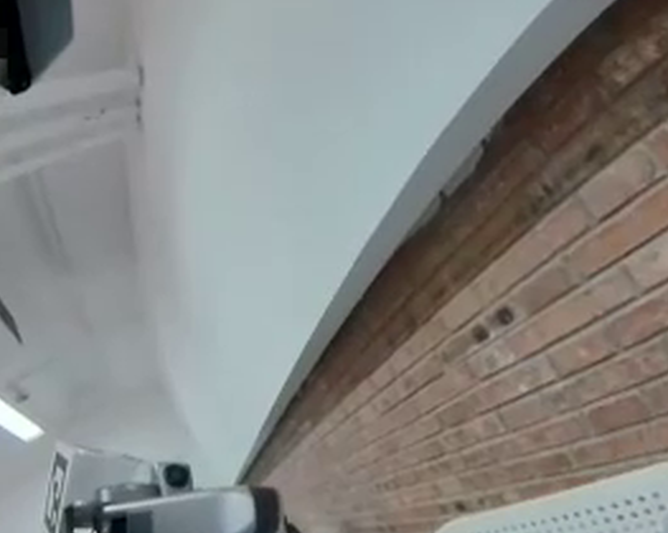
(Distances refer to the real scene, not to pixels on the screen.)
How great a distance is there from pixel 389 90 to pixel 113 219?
2.37 m

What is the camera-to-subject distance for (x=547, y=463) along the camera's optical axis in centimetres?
55.9

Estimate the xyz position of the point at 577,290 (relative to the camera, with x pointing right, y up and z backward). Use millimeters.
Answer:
(337, -14, -481)

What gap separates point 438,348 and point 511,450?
259 millimetres

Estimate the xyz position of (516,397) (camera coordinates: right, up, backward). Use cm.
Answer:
(32.1, -21.8, -60.0)

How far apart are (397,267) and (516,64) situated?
0.46m

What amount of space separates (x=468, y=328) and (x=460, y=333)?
0.03m

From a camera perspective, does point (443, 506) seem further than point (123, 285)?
No

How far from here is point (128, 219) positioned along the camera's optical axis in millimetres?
2522

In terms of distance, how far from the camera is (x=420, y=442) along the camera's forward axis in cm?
88.0

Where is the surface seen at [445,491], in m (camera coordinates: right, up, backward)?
(0.276, -0.572, -0.844)

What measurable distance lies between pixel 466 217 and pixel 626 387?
371 millimetres

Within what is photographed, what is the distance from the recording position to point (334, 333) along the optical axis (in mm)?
1015

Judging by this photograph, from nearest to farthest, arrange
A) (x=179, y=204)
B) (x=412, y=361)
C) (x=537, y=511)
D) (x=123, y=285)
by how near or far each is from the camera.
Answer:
(x=537, y=511)
(x=412, y=361)
(x=179, y=204)
(x=123, y=285)

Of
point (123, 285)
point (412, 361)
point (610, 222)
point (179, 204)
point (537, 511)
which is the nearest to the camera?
point (537, 511)

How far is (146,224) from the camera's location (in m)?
2.12

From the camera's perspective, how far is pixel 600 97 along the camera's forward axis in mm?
422

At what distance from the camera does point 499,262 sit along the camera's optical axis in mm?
593

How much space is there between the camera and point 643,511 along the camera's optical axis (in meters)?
0.23

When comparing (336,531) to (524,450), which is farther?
(336,531)

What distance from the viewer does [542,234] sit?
1.704ft

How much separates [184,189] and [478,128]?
1141 millimetres
